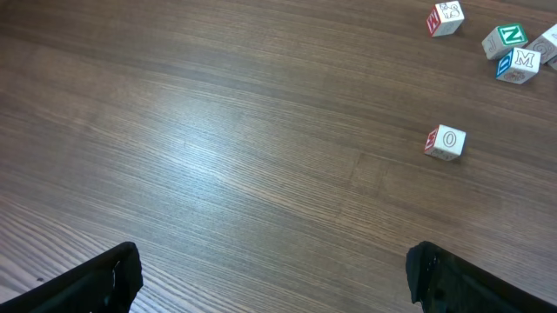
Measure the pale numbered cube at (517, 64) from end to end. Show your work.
Actual size: about 4.3 cm
Endpoints: (514, 83), (521, 49)
Size in pixels = sqrt((521 - 514)^2 + (83 - 49)^2) = 35 px
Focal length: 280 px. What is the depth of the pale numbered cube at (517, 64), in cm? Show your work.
Depth = focal length * actual size / size in pixels = 280 * 4.3 / 35 = 34.4 cm
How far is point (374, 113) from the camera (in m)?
0.38
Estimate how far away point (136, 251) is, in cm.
9.3
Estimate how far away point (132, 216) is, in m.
0.36
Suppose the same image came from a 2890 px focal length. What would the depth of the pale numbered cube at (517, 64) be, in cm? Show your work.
Depth = focal length * actual size / size in pixels = 2890 * 4.3 / 35 = 355.1 cm
